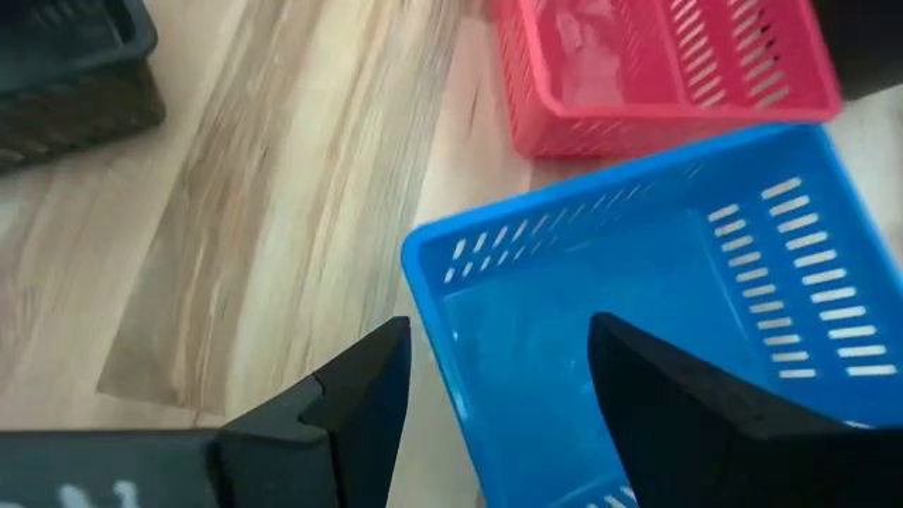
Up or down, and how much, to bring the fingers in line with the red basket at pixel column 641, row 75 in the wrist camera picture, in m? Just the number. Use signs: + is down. -0.060
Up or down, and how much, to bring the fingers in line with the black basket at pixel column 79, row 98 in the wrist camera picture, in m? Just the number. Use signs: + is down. -0.053
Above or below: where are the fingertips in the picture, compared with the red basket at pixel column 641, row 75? below
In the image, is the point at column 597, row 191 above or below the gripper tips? above
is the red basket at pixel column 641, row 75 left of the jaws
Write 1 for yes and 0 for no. 0
